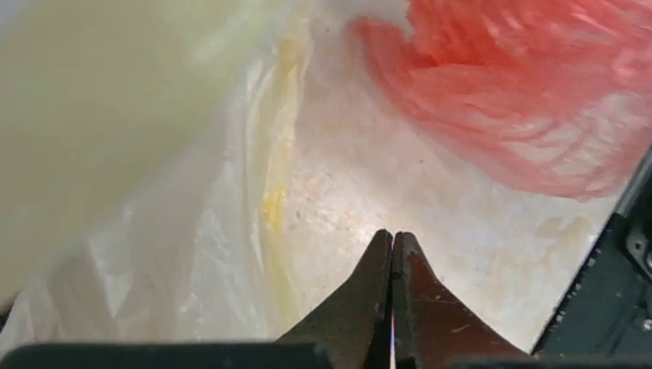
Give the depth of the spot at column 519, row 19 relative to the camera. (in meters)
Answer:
Around 0.236 meters.
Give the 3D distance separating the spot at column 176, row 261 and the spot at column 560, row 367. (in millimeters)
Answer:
It's about 285 millimeters.
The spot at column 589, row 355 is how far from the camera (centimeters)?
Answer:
Maybe 40.6 centimeters.
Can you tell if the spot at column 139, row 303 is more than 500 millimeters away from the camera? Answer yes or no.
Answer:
no
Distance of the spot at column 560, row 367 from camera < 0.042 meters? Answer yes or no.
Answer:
yes
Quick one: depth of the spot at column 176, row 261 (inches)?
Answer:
The spot at column 176, row 261 sits about 11.9 inches away.
